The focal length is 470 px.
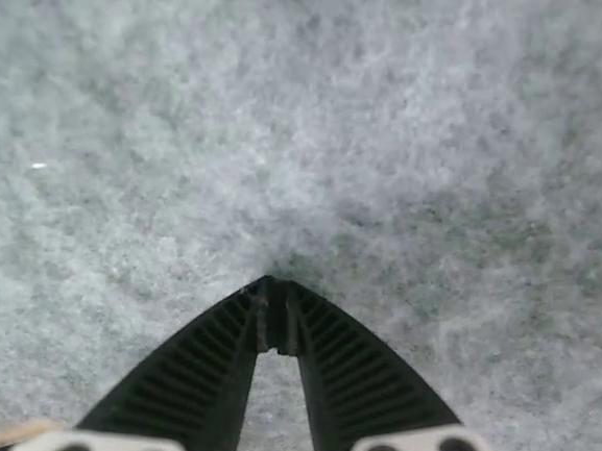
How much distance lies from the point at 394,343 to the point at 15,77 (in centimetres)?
11.2

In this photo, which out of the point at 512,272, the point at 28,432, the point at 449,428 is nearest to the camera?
the point at 449,428

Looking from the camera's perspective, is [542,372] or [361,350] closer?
[361,350]

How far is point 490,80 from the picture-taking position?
10.0cm

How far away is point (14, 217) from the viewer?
0.119 metres

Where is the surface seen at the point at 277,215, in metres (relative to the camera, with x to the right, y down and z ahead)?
(-0.006, -0.003, 0.115)

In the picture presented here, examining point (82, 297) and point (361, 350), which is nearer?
point (361, 350)

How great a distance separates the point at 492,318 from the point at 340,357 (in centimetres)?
5.1

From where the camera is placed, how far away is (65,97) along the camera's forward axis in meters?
0.105

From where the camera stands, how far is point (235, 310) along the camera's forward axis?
0.111 meters

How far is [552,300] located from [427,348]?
1.35 inches

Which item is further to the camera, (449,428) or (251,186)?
(251,186)

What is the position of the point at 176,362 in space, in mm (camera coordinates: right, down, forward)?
(-25, 27, 95)

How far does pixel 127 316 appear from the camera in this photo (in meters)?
0.130

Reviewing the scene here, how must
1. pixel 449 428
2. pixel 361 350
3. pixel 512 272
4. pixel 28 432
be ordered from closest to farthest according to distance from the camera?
pixel 449 428 → pixel 361 350 → pixel 512 272 → pixel 28 432

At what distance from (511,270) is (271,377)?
0.236 ft

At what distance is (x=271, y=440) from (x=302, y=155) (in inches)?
3.57

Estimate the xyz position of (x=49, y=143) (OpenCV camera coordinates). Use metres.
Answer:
(-0.058, -0.019, 0.110)

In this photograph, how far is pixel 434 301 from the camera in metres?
0.124

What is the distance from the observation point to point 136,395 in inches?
3.40

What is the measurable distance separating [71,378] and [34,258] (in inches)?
1.57

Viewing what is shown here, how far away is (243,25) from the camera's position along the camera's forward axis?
0.318 feet

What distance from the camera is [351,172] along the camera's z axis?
0.110 meters
